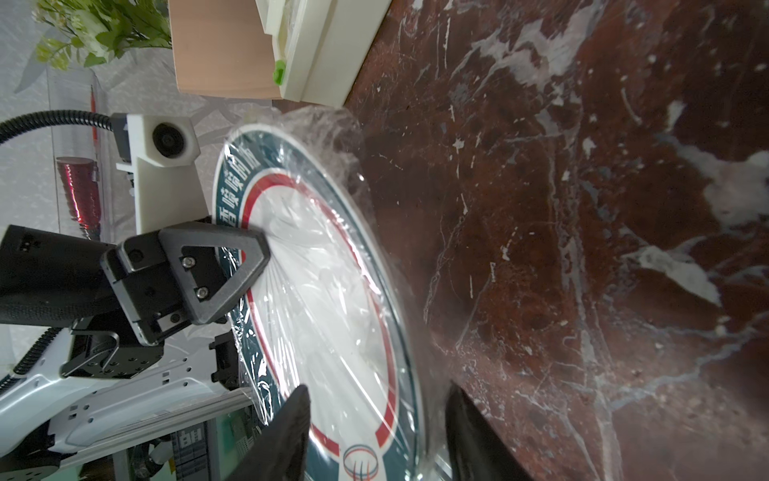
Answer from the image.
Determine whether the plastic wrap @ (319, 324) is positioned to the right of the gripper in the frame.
no

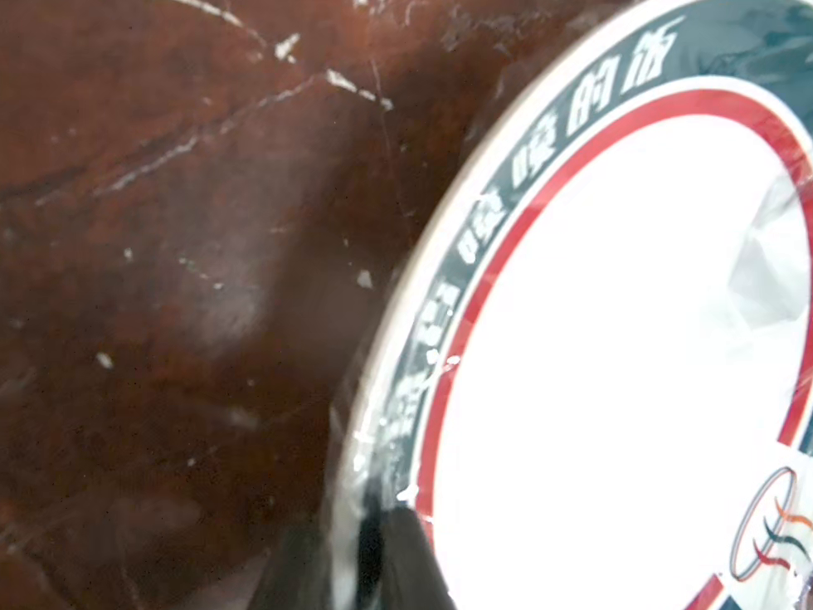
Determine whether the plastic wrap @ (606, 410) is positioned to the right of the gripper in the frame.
yes

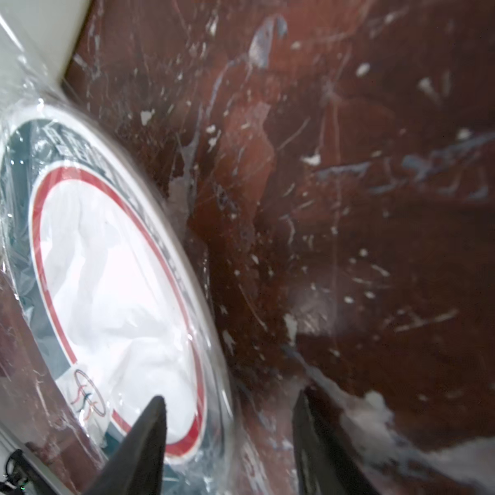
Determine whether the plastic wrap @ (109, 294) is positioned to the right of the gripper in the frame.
no

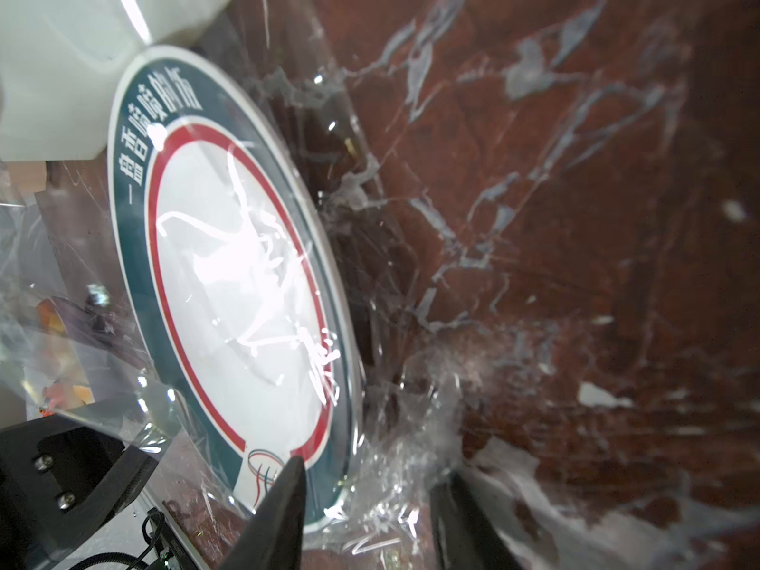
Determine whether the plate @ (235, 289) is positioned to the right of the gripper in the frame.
no

